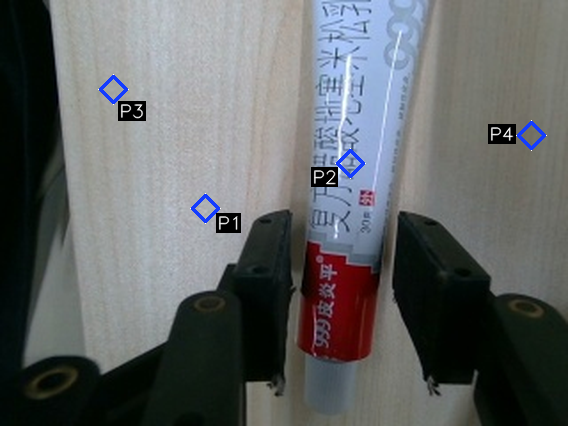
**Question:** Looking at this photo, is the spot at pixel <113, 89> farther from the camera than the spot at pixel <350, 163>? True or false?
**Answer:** true

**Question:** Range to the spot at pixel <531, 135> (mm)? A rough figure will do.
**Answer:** approx. 107 mm

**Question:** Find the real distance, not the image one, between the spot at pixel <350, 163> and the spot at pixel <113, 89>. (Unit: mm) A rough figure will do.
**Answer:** approx. 74 mm

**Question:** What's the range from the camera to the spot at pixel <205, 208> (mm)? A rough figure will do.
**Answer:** approx. 117 mm

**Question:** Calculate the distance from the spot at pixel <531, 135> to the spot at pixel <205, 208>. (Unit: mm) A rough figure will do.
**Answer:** approx. 98 mm

